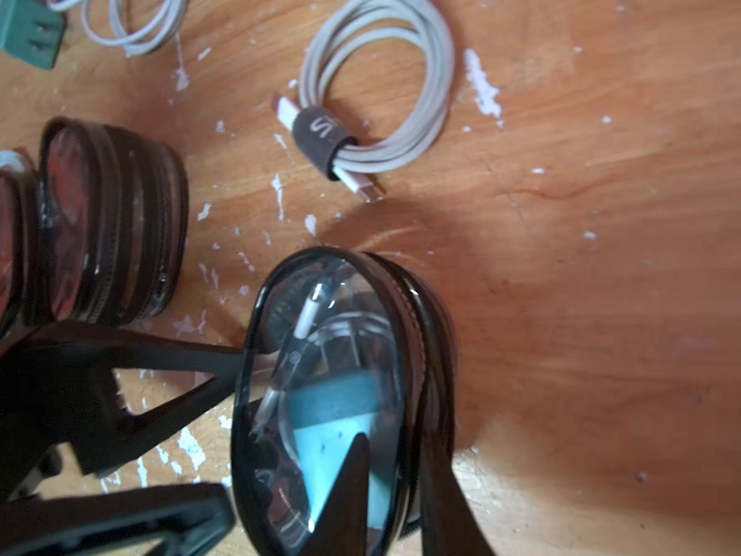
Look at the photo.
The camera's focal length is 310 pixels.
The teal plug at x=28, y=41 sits 0.22 meters from the camera.
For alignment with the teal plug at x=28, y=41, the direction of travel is left.
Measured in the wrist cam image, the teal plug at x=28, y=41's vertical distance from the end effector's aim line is 0.13 meters up.
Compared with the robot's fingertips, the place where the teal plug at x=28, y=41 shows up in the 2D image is higher.
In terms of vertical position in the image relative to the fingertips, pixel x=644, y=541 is further down.
